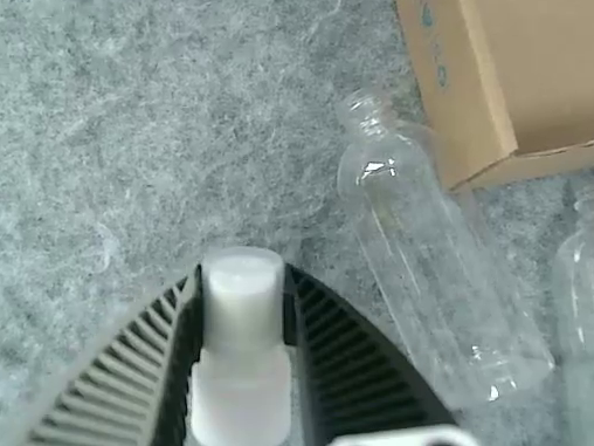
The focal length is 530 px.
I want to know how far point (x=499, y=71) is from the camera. 22.7 centimeters.
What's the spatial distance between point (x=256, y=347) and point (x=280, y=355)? 0.8 centimeters.
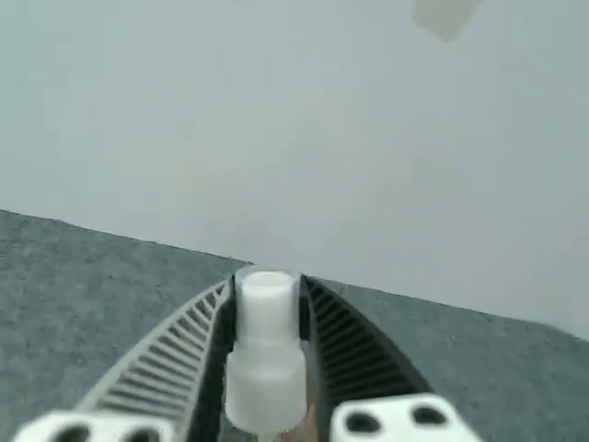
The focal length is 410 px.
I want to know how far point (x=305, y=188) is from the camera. 50.1 centimeters.
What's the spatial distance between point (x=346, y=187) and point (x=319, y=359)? 42.3 centimeters.
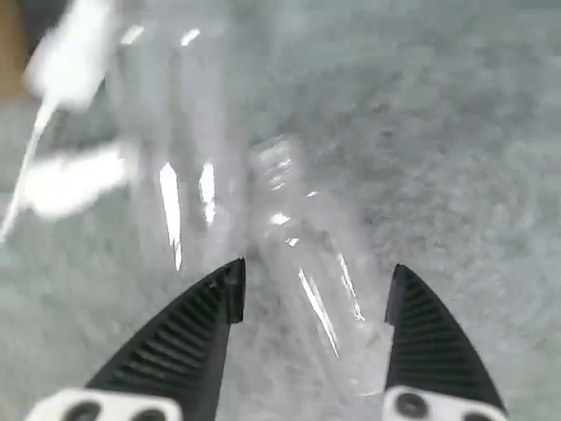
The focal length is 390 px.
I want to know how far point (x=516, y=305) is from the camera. 19.4 centimeters.
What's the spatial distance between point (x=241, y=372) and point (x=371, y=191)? 11.3 centimeters.
